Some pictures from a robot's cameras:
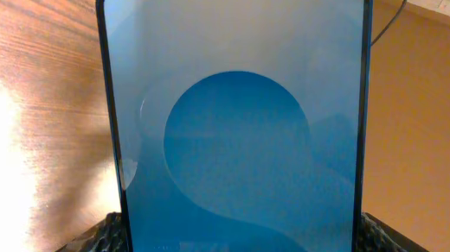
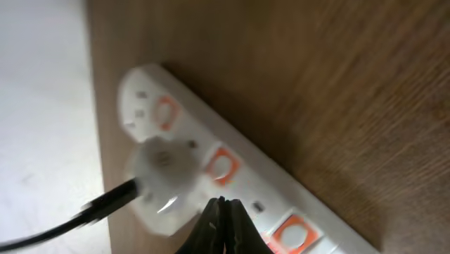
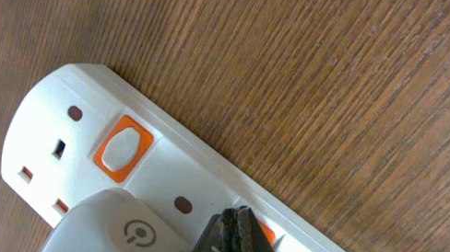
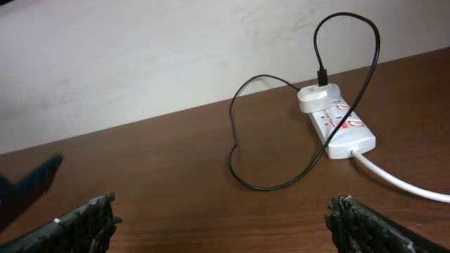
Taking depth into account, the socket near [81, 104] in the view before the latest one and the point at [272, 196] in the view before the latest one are 8 centimeters apart.
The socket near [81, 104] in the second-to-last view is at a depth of 11 centimeters.
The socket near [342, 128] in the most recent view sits 33 centimeters from the camera.
